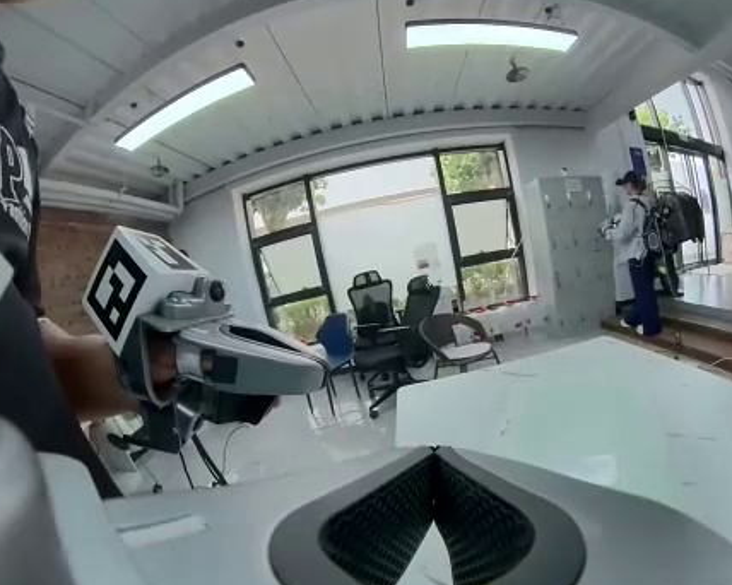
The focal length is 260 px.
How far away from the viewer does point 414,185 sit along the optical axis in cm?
320.7

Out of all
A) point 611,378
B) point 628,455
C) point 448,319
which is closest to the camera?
point 628,455

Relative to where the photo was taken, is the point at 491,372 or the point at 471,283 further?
the point at 471,283

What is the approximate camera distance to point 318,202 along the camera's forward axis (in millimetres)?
3409

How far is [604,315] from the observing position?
2.249 metres

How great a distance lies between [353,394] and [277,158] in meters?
2.834

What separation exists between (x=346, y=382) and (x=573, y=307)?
277.4 cm

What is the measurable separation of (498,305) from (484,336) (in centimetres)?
131.6

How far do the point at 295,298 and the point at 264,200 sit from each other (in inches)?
54.47

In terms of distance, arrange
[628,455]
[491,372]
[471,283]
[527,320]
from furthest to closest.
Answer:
[471,283]
[527,320]
[491,372]
[628,455]

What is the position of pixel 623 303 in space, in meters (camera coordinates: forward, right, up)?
(2.181, 3.090, -0.052)

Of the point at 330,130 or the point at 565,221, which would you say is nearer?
the point at 565,221

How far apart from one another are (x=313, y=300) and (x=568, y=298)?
3.169 meters

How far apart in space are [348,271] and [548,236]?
2433 millimetres

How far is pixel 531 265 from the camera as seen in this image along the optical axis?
287.3 centimetres

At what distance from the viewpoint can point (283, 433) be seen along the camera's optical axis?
2.073 meters

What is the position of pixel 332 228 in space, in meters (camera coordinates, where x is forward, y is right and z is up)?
(3.416, -0.438, 0.820)

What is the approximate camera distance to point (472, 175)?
3082mm

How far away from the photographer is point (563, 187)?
2.251 meters

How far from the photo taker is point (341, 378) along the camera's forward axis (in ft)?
9.927

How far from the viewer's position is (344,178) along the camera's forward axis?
3.338 metres

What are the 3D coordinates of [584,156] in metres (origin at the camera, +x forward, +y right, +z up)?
(2.521, 2.760, 1.964)
